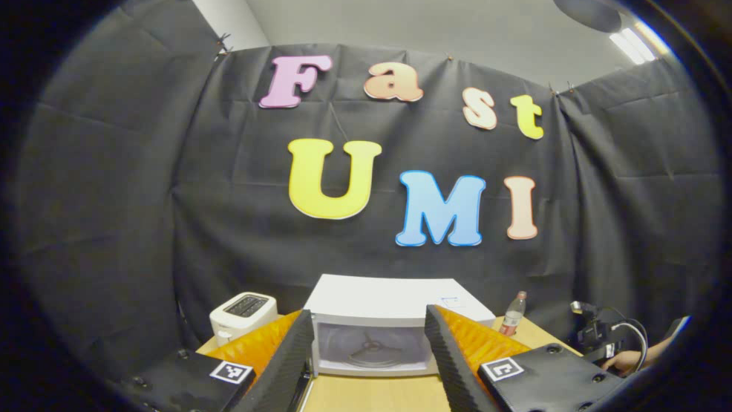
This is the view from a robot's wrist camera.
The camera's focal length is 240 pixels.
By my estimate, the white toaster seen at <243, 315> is 50.6 centimeters from the camera.
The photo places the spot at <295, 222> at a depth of 83.3 centimeters.
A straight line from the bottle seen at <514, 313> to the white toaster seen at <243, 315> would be 83.6 centimeters long.
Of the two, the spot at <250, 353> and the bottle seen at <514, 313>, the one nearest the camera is the spot at <250, 353>.
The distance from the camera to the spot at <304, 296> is 81.3 centimeters.
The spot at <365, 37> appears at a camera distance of 182.3 centimeters.
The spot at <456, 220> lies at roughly 90.2 centimeters from the camera.
